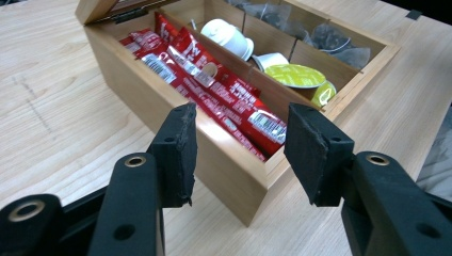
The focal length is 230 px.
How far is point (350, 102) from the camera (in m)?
0.182
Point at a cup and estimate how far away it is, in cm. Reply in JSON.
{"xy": [219, 30], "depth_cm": 23.4}
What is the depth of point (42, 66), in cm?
28.8
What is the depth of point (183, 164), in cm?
8.0
